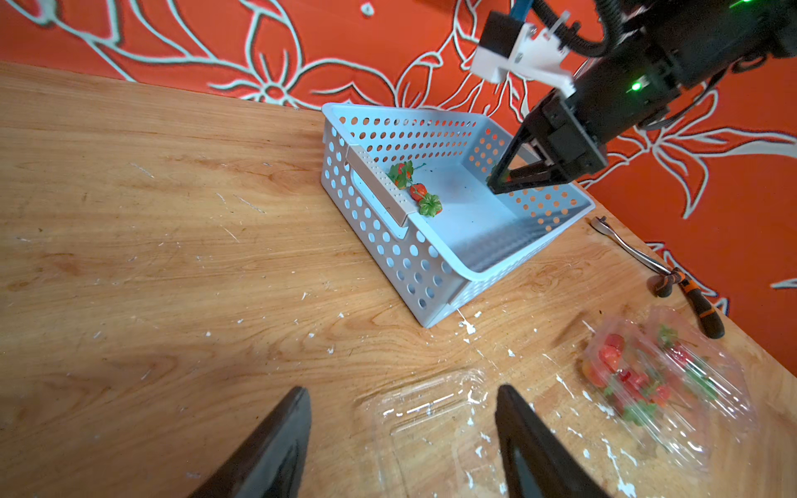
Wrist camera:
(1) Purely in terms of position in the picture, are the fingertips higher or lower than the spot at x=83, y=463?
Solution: higher
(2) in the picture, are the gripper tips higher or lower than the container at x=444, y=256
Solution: lower
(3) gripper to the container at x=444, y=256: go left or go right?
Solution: right
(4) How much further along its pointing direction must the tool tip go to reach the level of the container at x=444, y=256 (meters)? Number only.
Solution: 0.097
